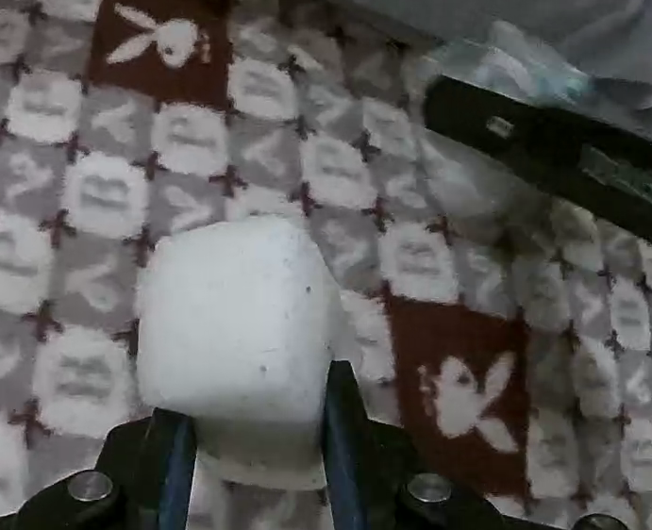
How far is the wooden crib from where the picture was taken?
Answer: No wooden crib in view, so I can't say.
